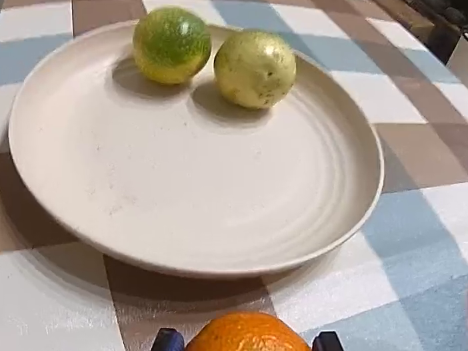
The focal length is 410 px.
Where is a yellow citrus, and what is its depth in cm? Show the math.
Location: (255, 69)
Opposite edges: (213, 70), (297, 70)
Size in pixels = 297 - 213 = 84 px
Physical size ~ 5.3 cm
Distance = focal length * physical size / size in pixels = 410 * 5.3 / 84 = 25.9 cm
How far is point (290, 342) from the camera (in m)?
0.115
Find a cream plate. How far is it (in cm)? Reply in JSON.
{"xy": [179, 190], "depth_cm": 21.3}
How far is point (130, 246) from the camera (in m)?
0.177
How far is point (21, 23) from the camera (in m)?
0.287
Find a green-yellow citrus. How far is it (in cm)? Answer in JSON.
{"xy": [170, 45], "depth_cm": 23.2}
